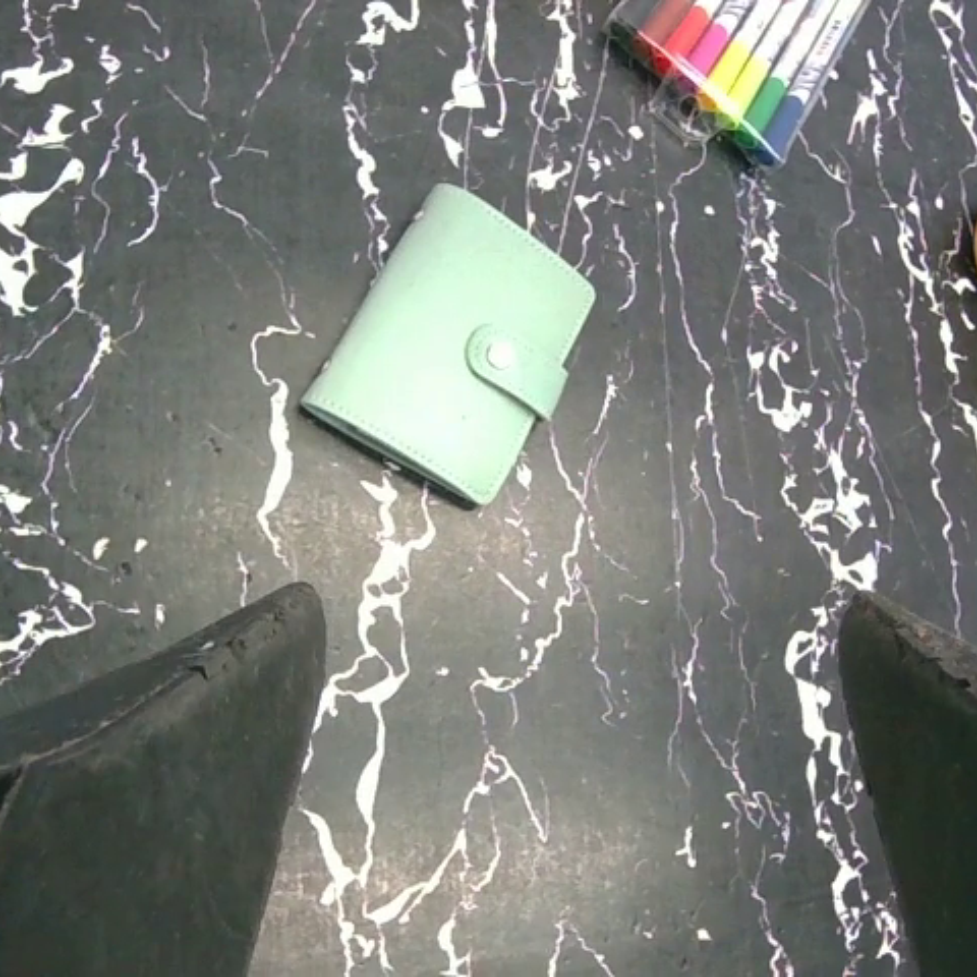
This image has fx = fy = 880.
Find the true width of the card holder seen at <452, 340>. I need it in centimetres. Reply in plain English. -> A gripper closing on the card holder seen at <452, 340> needs an opening of about 8.2 centimetres.
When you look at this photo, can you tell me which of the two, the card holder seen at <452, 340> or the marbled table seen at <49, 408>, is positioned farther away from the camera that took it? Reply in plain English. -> Of the card holder seen at <452, 340> and the marbled table seen at <49, 408>, the more remote from the camera is the card holder.
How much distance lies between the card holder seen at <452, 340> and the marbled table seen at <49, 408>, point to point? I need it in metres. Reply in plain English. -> The direct distance between the card holder seen at <452, 340> and the marbled table seen at <49, 408> works out to 0.136 metres.
